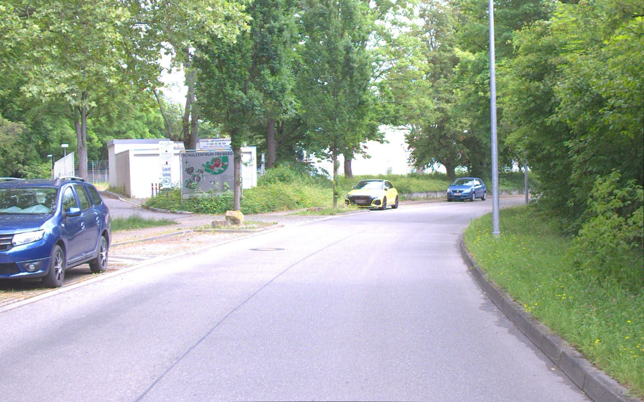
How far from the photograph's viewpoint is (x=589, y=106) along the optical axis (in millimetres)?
18027

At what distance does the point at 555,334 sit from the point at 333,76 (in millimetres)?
38722

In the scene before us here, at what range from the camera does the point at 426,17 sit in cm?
7264

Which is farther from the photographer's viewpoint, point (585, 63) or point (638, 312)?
point (585, 63)

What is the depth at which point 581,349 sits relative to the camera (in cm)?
938

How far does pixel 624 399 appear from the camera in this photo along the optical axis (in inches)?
299

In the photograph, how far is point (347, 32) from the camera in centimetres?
4840

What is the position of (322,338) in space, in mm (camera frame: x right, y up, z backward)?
(22, -1389, -11342)

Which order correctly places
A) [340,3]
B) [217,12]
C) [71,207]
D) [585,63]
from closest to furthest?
1. [71,207]
2. [585,63]
3. [217,12]
4. [340,3]

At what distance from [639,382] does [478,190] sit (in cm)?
6292

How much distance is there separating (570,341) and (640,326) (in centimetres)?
76

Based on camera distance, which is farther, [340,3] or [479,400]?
[340,3]

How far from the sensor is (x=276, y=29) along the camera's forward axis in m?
33.6

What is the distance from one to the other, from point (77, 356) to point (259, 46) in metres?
24.0

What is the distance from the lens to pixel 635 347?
28.9ft

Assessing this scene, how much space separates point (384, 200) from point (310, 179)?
6859mm

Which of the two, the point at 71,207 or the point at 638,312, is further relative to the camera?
the point at 71,207

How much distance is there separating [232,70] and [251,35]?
125 centimetres

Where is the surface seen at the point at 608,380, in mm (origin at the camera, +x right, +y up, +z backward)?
(2077, -1312, -8276)

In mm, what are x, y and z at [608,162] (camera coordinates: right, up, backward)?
(5190, 608, -20678)

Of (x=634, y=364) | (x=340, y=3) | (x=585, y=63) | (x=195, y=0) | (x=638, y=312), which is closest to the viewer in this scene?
(x=634, y=364)

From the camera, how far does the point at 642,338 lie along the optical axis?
903cm

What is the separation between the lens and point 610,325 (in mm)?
10032
